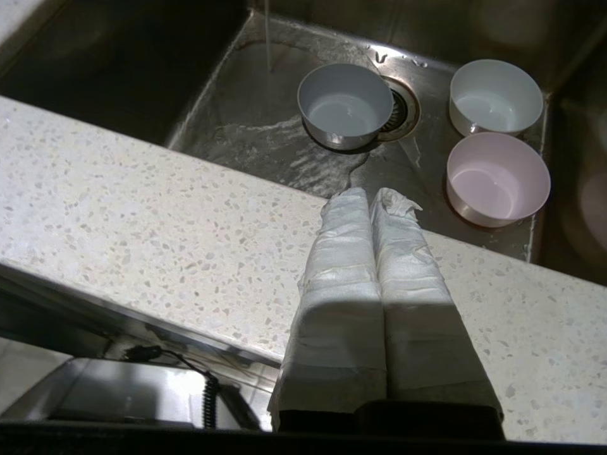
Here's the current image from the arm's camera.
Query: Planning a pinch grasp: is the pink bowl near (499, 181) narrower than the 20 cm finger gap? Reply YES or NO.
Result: YES
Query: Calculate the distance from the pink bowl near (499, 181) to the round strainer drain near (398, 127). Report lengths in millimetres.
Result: about 150 mm
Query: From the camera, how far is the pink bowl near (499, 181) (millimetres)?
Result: about 509 mm
